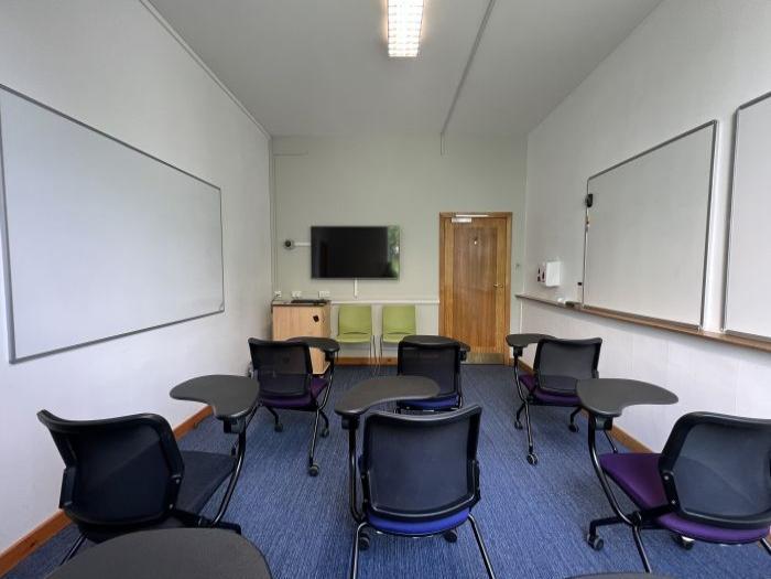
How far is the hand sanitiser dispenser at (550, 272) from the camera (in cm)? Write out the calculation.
Edge pixels: (549, 261), (549, 287)
Real size ≈ 29.9 cm
Size in pixels = 287 − 261 = 26 px
Focal length ≈ 330 px
Distance = focal length × real size ÷ size in pixels = 330 × 29.9 ÷ 26 = 379.5 cm
